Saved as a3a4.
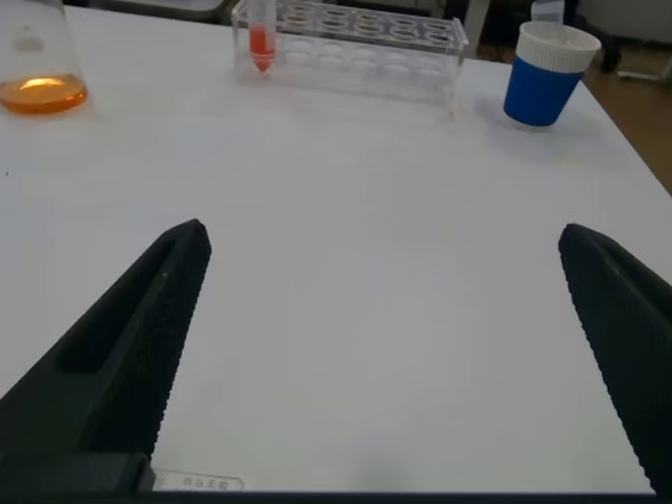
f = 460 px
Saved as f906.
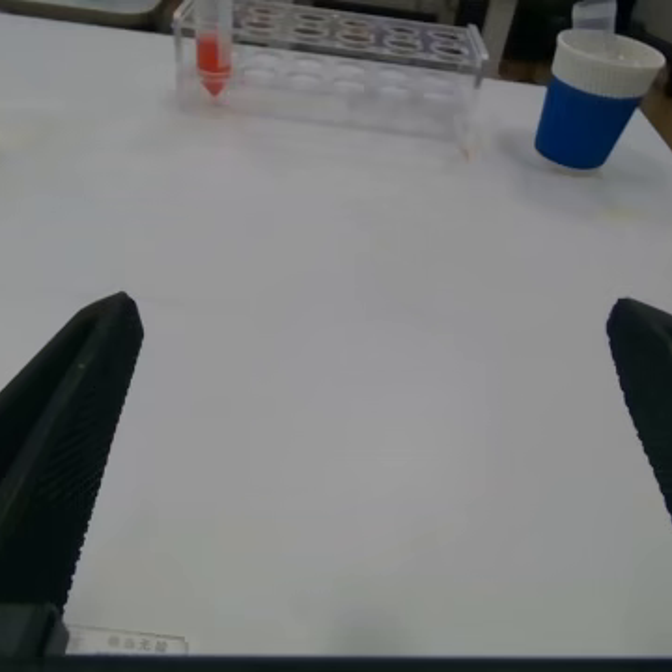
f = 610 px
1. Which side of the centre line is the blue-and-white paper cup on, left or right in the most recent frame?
right
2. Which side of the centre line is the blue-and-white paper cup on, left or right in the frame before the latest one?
right
